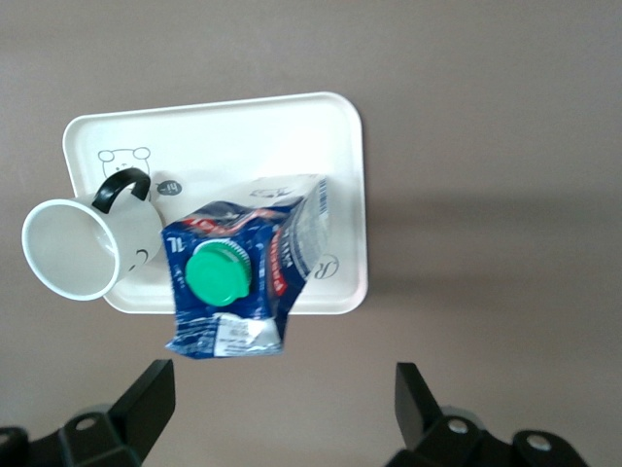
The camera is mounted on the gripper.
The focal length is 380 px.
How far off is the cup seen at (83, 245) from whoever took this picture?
385 mm
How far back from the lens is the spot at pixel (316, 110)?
346 mm
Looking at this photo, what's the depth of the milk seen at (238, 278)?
184 mm
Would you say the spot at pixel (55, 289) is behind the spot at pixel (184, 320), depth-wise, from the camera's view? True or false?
true
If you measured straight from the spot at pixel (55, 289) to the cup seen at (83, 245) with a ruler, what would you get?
58 mm
